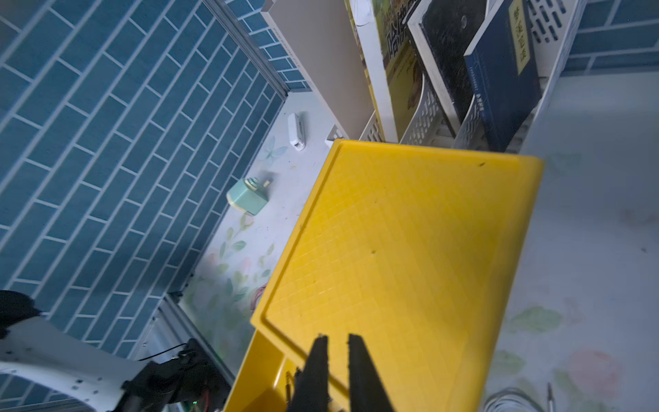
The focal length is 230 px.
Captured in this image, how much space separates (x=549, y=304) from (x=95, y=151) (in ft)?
2.841

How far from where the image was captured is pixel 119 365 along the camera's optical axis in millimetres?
390

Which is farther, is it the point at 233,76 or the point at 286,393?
the point at 233,76

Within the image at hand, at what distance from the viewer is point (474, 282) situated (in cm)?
15.3

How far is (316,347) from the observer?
0.086m

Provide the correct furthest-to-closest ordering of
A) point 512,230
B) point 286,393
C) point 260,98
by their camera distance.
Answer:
1. point 260,98
2. point 286,393
3. point 512,230

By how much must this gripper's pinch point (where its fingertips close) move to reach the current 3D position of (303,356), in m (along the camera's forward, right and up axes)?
(0.094, -0.024, -0.058)

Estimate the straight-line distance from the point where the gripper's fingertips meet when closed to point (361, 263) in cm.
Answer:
10.5

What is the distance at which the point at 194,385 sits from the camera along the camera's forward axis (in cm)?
46.2

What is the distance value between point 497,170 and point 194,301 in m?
0.718

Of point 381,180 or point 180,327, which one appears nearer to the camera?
point 381,180

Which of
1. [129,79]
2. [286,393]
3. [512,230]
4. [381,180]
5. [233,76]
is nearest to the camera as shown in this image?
[512,230]

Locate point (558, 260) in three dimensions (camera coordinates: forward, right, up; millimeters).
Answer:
(308, 301, -57)

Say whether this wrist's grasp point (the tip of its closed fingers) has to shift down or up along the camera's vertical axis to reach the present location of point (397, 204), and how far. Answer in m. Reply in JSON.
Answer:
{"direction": "up", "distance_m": 0.058}

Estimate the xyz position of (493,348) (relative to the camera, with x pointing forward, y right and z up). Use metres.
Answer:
(0.137, 0.096, -0.074)

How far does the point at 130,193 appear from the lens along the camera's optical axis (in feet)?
1.893

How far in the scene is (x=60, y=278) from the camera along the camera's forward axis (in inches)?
20.40

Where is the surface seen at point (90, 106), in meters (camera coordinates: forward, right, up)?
(0.491, -0.515, 0.213)

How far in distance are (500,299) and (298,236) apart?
16.9 cm

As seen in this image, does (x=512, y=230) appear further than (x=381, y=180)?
No

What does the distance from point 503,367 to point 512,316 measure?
0.061 meters

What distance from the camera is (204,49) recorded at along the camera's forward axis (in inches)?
24.60

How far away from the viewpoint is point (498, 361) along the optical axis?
0.982 ft

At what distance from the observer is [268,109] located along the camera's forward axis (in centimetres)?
81.2

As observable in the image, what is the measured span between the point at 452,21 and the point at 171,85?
63.8 cm

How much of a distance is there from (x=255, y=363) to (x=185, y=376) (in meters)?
0.340

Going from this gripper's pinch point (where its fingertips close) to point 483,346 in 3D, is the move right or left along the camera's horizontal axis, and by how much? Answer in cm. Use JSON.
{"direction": "right", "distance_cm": 9.0}
